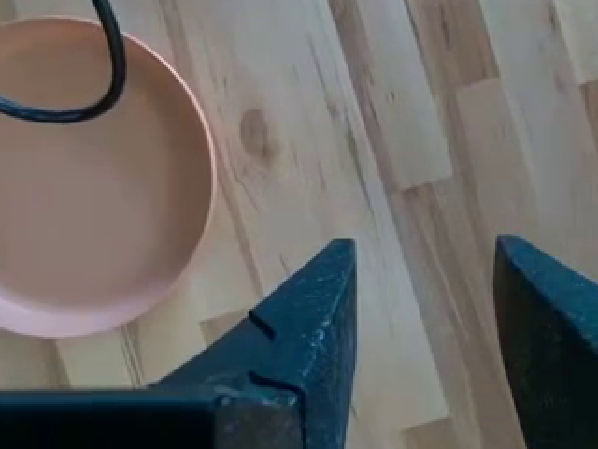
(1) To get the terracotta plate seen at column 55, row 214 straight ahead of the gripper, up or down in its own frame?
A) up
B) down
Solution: B
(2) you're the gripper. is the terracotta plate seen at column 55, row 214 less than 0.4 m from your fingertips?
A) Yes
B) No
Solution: A
